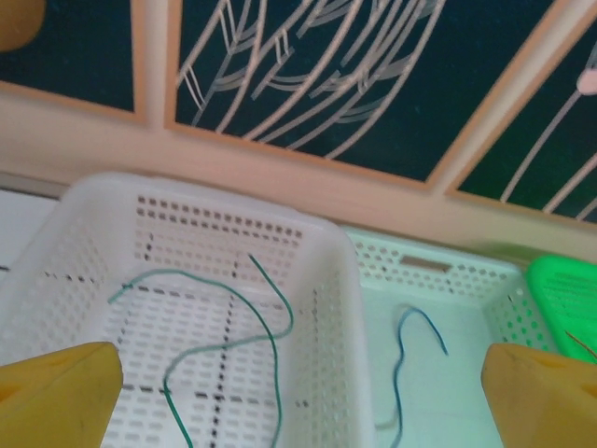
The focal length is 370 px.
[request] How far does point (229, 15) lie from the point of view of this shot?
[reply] 32.2cm.
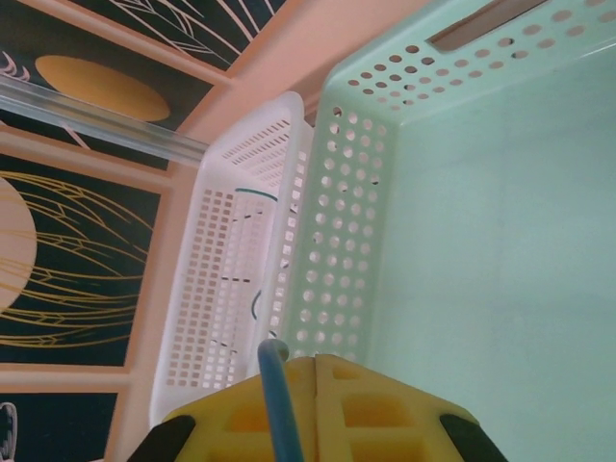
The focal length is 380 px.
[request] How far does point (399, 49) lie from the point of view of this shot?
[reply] 24.6cm.
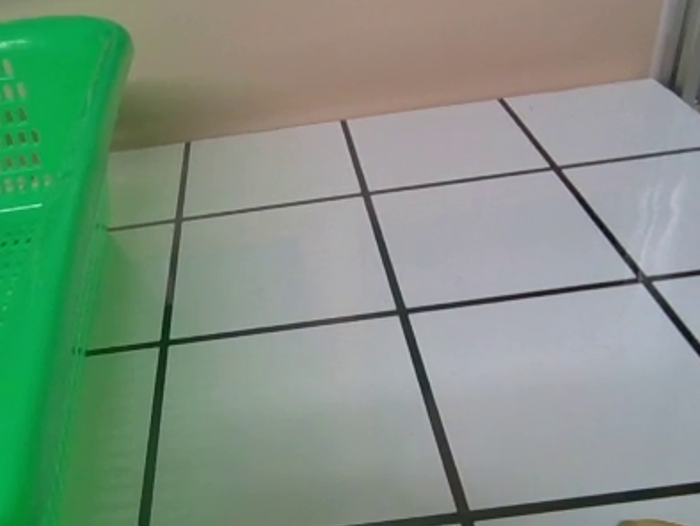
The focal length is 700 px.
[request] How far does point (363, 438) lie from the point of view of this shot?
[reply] 23.9cm.
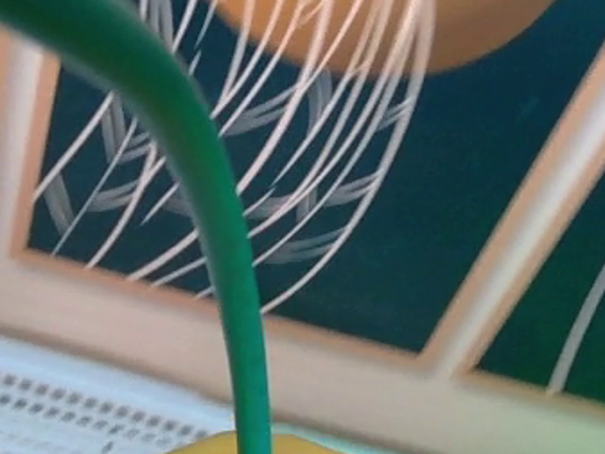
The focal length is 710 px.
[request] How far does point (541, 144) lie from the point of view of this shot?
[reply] 46.4cm.
